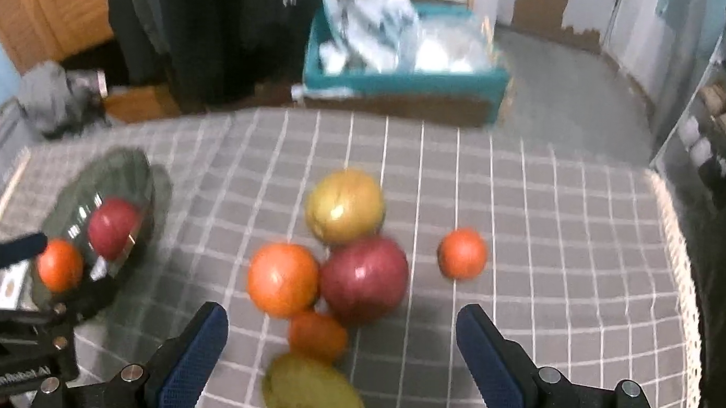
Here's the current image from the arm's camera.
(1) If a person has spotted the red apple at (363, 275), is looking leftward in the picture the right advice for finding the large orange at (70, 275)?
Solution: yes
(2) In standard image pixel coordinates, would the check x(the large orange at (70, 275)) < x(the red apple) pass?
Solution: yes
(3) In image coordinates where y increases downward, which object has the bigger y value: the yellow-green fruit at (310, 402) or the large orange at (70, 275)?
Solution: the yellow-green fruit
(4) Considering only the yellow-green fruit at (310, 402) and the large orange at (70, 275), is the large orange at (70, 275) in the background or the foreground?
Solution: the background
